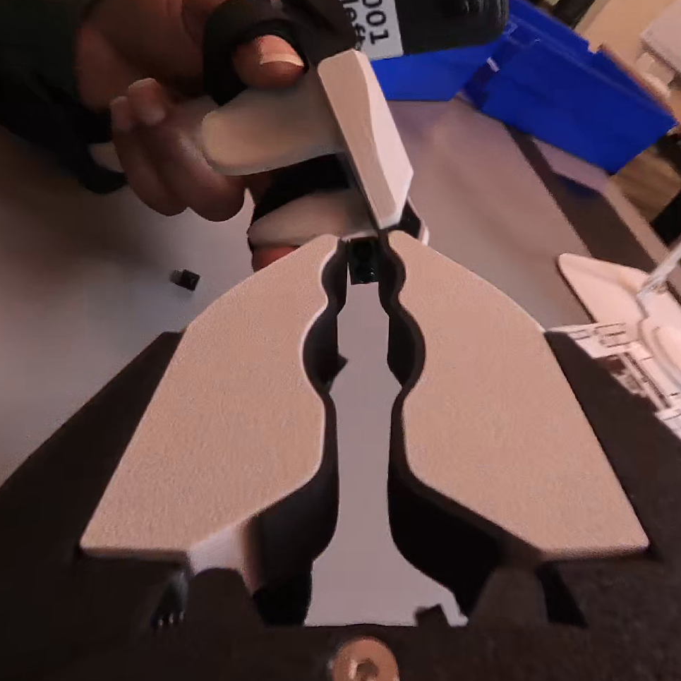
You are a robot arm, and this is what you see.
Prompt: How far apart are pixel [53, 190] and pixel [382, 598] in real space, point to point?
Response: around 21.9cm

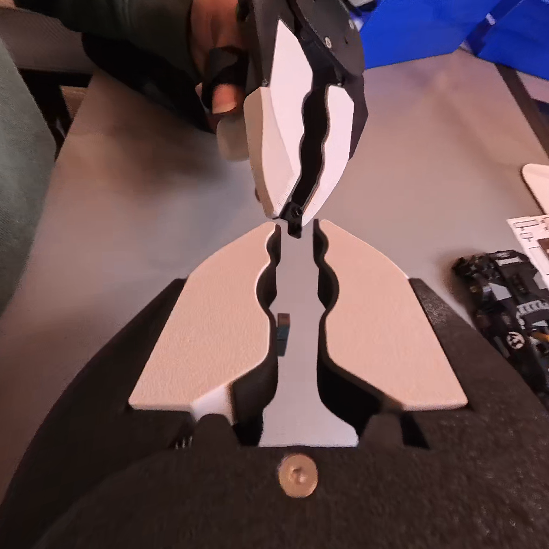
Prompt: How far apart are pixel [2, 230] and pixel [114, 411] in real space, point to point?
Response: around 15.6cm

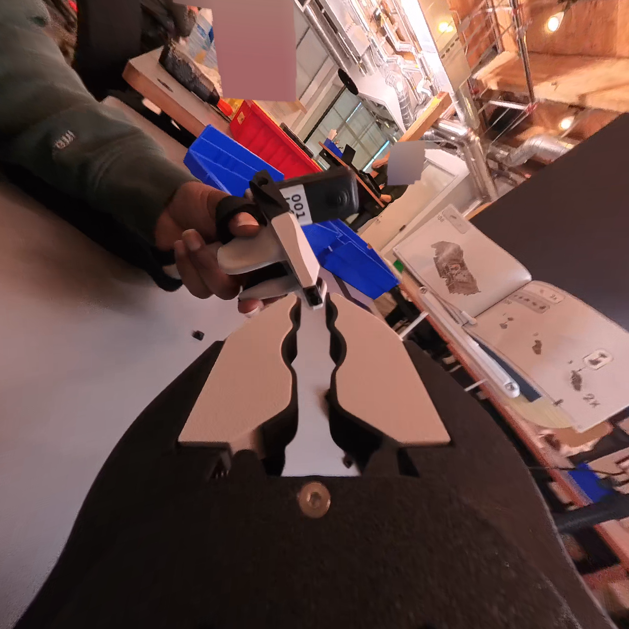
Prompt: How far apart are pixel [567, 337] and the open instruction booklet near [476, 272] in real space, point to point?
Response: around 14.6cm

